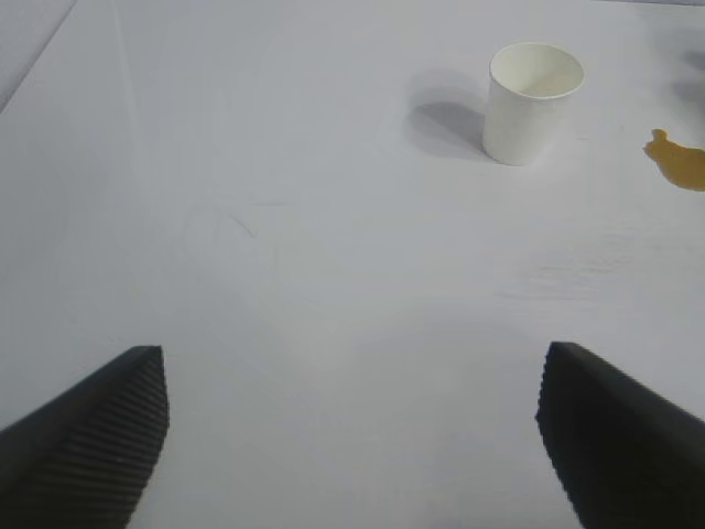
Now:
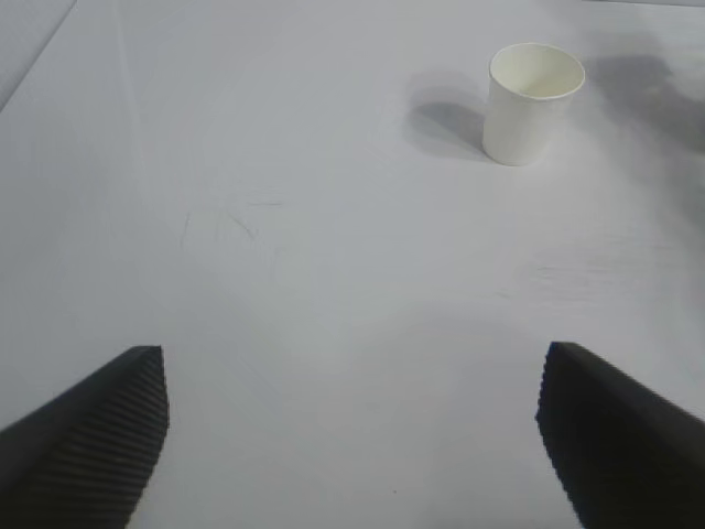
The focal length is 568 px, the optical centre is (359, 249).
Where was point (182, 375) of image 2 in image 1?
[181, 374]
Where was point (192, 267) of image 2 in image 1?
[191, 267]
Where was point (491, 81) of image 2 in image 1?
[491, 80]
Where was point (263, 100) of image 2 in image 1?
[263, 100]
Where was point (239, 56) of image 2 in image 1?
[239, 56]
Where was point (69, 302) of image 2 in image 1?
[69, 302]
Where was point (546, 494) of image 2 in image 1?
[545, 494]
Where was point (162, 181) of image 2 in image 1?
[162, 181]
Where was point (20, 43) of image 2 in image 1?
[21, 43]
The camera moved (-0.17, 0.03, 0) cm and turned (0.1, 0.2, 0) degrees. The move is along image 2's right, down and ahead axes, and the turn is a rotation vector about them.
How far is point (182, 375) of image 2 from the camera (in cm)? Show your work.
In image 1: (181, 374)
Lens distortion: small
Without the rotation = (181, 374) rotated by (-0.1, -0.2, 0) degrees = (179, 375)
Disparity in x = 179 - 182 = -3 px, too small to triangulate
Estimated depth ≈ 38.3 cm
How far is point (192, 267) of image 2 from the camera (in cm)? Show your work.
In image 1: (191, 267)
Lens distortion: small
Without the rotation = (191, 267) rotated by (-0.1, -0.2, 0) degrees = (189, 268)
Disparity in x = 189 - 192 = -3 px, too small to triangulate
Estimated depth ≈ 43.6 cm
